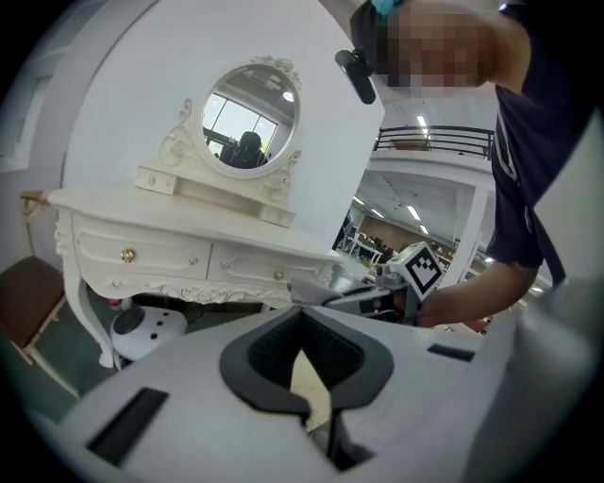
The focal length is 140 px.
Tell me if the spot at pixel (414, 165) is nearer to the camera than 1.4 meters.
Nope
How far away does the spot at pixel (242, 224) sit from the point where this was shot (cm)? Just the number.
43.9
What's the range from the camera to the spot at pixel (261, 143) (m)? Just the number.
0.621
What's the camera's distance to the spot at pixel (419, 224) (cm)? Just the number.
442.3
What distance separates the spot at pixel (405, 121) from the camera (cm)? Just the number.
319.2
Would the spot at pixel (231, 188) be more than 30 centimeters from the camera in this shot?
Yep
